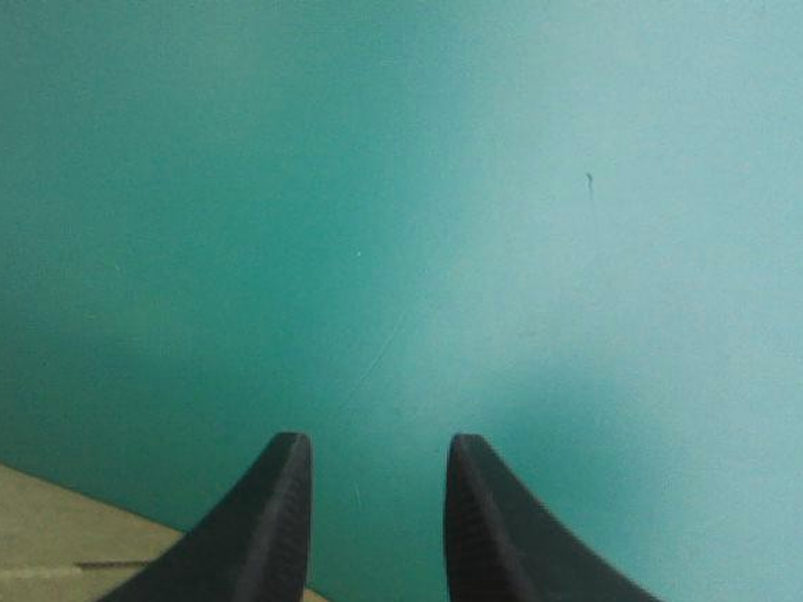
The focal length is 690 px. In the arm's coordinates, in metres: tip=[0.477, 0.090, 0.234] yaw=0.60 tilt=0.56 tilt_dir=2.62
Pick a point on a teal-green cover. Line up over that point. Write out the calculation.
Teal-green cover: at (382, 229)
Where the gripper would land: (473, 440)
Offset right in the picture ≈ -0.038 m
Offset up in the picture ≈ 0.086 m
Picture right, in the arm's axes = (cos(yaw), sin(yaw)) = (cos(0.60), sin(0.60)) = (0.825, 0.565)
Picture up, in the arm's axes = (-sin(yaw), cos(yaw)) = (-0.565, 0.825)
Move = offset right × picture right + offset up × picture up = -0.038 × (0.825, 0.565) + 0.086 × (-0.565, 0.825) = (-0.080, 0.049) m
Target = tip + move = (0.477, 0.090) + (-0.080, 0.049) = (0.397, 0.139) m
Distance to move = √((-0.080)² + 0.049²) = 0.094 m
Already lined up (within 0.02 m)? 0.094 ≥ 0.02, so no
